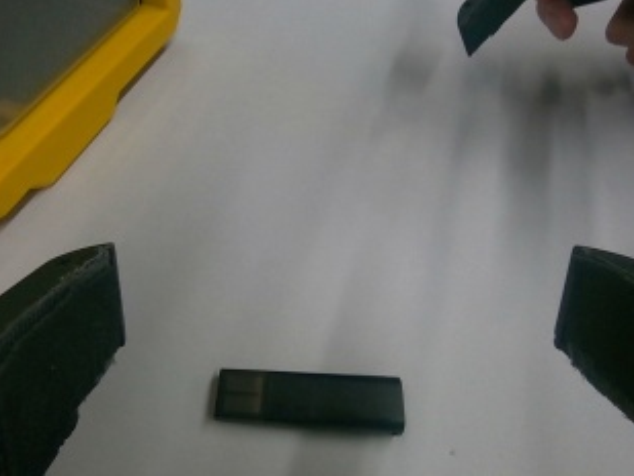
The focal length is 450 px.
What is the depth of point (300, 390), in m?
0.144
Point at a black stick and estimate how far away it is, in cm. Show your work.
Location: (308, 401)
Edge pixels: (217, 395), (403, 407)
Size in the image = sqrt((403 - 217)**2 + (407 - 395)**2) = 186 px
Actual size ~ 6.0 cm
Distance = focal length * actual size / size in the image = 450 * 6.0 / 186 = 14.5 cm
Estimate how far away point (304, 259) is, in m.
0.184
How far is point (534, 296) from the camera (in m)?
0.184
